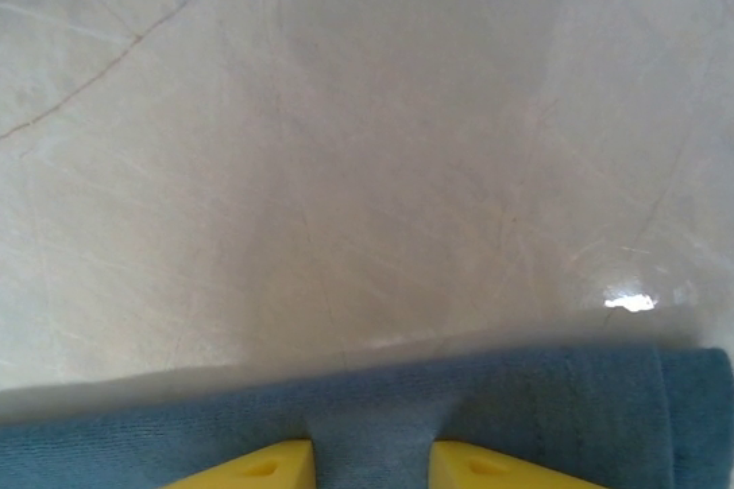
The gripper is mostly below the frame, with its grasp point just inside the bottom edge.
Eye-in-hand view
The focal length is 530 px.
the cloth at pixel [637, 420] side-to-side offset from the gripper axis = 4 cm to the right
